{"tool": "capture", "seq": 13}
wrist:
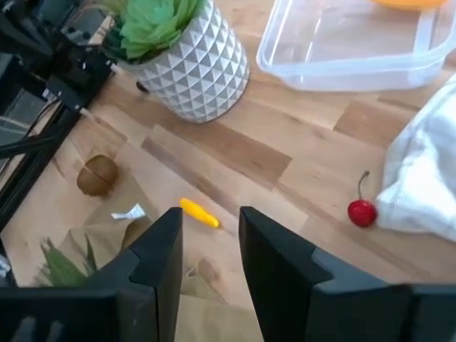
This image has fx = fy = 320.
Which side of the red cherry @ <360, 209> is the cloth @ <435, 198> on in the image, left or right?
right
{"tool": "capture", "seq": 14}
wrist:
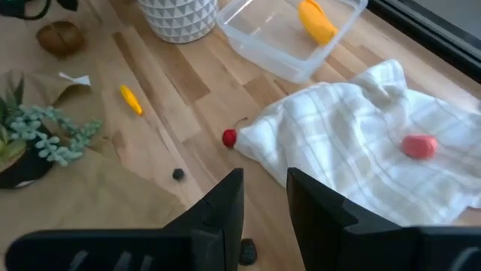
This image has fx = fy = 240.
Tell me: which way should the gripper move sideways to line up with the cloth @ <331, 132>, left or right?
right
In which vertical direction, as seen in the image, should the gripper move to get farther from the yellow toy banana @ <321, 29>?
down
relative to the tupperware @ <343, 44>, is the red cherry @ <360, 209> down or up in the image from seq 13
down
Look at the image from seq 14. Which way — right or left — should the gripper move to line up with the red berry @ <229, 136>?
left
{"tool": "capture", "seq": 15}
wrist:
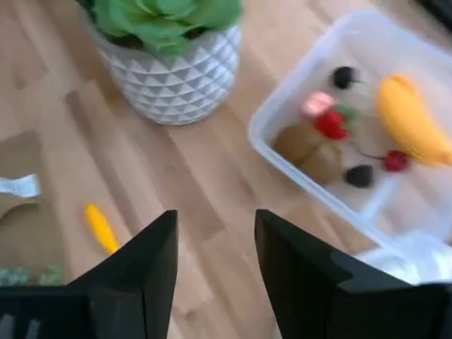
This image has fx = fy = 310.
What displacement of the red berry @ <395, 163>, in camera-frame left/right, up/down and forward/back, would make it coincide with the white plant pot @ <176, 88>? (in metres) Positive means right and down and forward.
-0.213, -0.062, -0.039
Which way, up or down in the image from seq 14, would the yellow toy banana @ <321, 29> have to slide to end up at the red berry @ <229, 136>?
down
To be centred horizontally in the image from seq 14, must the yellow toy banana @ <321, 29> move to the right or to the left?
left
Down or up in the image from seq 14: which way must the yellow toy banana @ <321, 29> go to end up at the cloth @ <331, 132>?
down
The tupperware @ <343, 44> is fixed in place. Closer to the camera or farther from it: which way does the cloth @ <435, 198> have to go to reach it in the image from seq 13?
farther
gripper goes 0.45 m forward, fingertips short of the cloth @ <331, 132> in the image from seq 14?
No.
